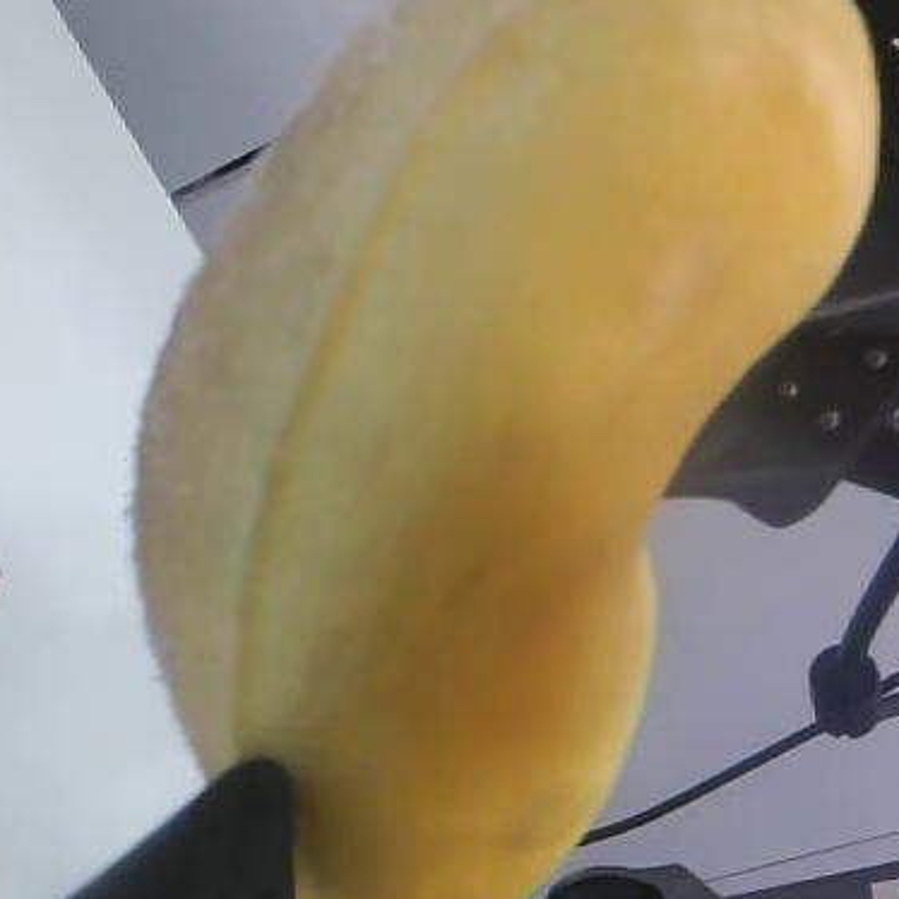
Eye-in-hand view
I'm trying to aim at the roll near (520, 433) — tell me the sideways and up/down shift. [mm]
Left: 8 mm; up: 46 mm.

